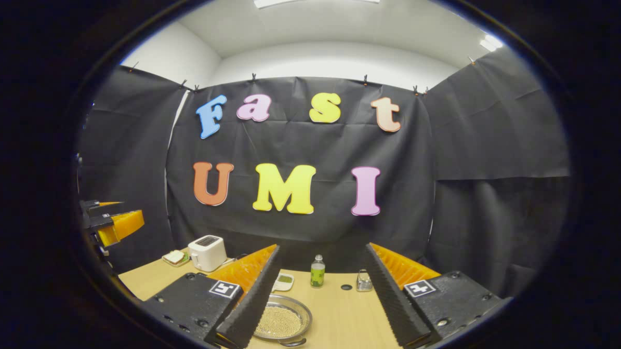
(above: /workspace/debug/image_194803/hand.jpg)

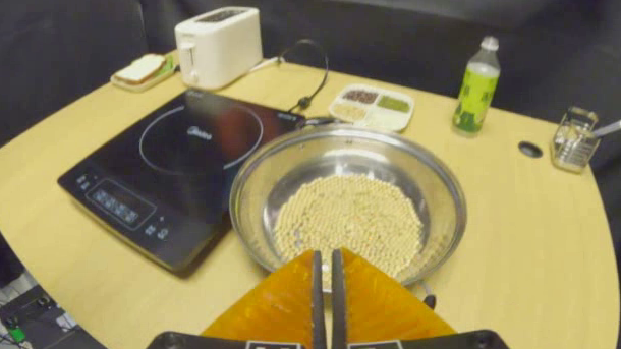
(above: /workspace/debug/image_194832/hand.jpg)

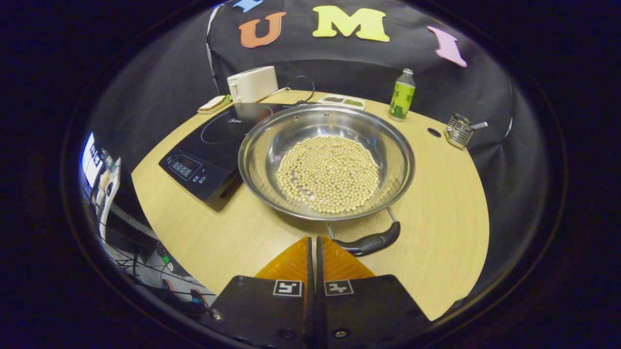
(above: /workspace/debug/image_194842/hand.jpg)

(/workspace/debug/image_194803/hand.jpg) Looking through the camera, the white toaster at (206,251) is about 23.8 in away.
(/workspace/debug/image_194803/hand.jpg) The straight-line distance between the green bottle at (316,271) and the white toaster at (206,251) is 21.1 in.
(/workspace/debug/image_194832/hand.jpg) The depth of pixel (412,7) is 27.0 in.
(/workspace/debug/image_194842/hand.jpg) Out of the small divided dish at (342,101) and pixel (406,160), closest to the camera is pixel (406,160).
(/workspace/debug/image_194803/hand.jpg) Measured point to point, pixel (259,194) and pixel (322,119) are 25.2 in apart.
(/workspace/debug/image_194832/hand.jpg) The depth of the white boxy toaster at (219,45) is 24.7 in.
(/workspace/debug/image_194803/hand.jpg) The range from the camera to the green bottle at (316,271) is 23.2 in.
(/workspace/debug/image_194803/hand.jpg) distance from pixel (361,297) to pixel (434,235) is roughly 24.3 in
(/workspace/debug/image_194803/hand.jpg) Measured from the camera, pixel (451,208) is 25.8 in away.
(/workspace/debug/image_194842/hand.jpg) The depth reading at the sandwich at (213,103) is 20.1 in.
